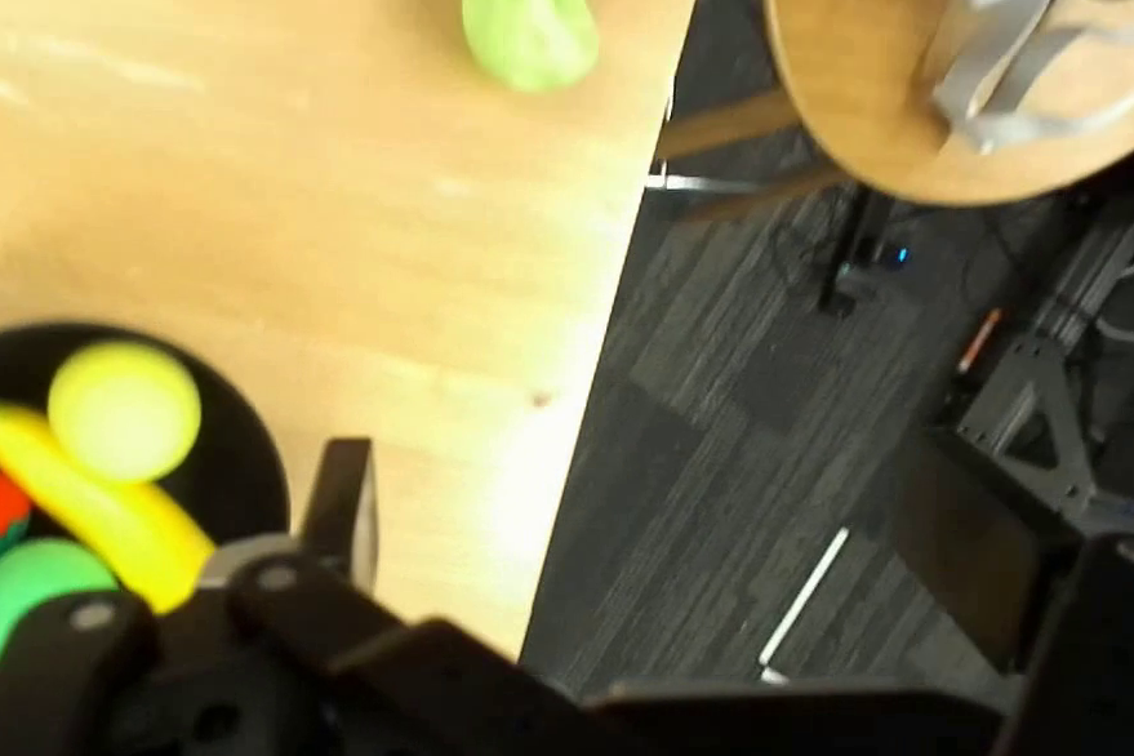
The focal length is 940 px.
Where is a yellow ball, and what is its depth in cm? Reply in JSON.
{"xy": [127, 410], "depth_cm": 38.4}
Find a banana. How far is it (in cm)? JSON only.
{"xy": [88, 501], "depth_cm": 39.8}
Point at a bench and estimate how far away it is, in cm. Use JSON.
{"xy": [399, 263], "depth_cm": 46.2}
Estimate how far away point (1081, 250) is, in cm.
155.6
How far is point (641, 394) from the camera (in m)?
1.425
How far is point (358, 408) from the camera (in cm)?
47.0
